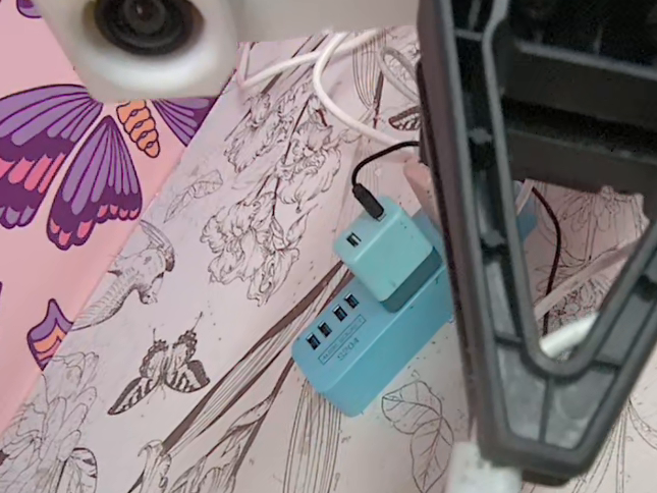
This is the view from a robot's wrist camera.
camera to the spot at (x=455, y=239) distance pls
Its depth is about 10.7 centimetres.
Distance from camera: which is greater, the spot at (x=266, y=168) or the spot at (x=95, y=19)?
The spot at (x=266, y=168) is further away.
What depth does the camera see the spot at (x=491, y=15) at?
The spot at (x=491, y=15) sits about 11.1 centimetres away.
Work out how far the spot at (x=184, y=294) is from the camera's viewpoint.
The camera is 56.6 centimetres from the spot at (x=184, y=294).
